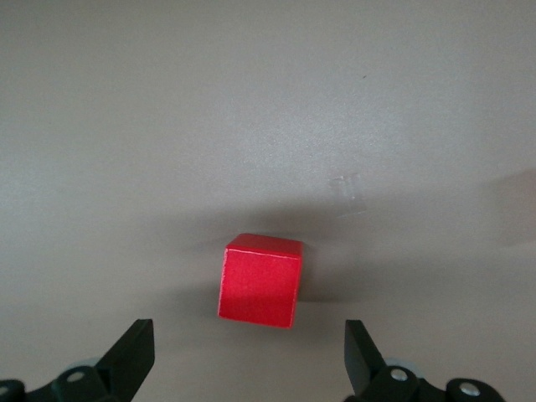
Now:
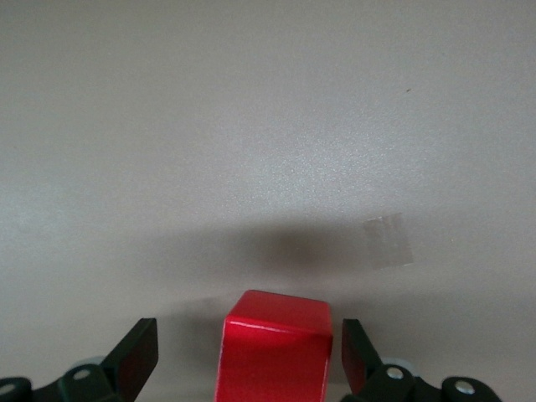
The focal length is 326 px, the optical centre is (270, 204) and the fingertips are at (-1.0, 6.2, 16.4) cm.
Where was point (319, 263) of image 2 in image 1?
[295, 212]
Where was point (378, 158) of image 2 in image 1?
[341, 131]
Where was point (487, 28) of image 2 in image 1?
[425, 28]
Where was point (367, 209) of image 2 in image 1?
[332, 170]
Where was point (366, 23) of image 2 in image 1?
[332, 22]
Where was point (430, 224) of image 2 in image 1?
[380, 181]
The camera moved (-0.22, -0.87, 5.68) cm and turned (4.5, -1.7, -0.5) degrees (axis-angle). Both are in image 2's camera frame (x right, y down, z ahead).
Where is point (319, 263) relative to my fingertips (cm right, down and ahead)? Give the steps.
Match in image 1: (295, 212)
Lens distortion: small
Without the rotation = (295, 212) rotated by (-4.5, 1.7, 0.5) degrees = (305, 238)
Parallax in y = 238 - 263 = -25 px
Pixels from centre = 238 - 204 = 34 px
Depth = (focal length * move down - pixels from centre * move ahead) / parallax = (326 * (-0.87) - 34 * 5.68) / (-25) = (-283.62 - 193.12) / (-25) = -476.74 / (-25) = 19.1 cm
Right of the camera = (x - centre x) * depth / focal length = (319 - 270) * 19.1 / 326 = 2.9 cm
Down from the camera = (y - centre y) * depth / focal length = (263 - 204) * 19.1 / 326 = 3.5 cm
Offset = (right, down, depth) - fingertips = (2.9, 3.5, 19.1) - (-1.0, 6.2, 16.4) = (3.9, -2.7, 2.7) cm
Between the fingers? no
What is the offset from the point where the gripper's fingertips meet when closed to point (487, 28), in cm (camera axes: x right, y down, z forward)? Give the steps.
Match in image 1: (425, 28)
Lens distortion: small
Without the rotation = (425, 28) rotated by (-4.5, 1.7, 0.5) degrees = (432, 59)
Parallax in x = 432 - 487 = -55 px
Pixels from centre = 432 - 270 = 162 px
Depth = (focal length * move right - pixels from centre * move ahead) / parallax = (326 * (-0.22) - 162 * 5.68) / (-55) = (-71.72 - 920.16) / (-55) = -991.88 / (-55) = 18.0 cm
Right of the camera = (x - centre x) * depth / focal length = (487 - 270) * 18.0 / 326 = 12.0 cm
Down from the camera = (y - centre y) * depth / focal length = (28 - 204) * 18.0 / 326 = -9.7 cm
Offset = (right, down, depth) - fingertips = (12.0, -9.7, 18.0) - (-1.0, 6.2, 16.4) = (13.0, -15.9, 1.6) cm
Between the fingers? no
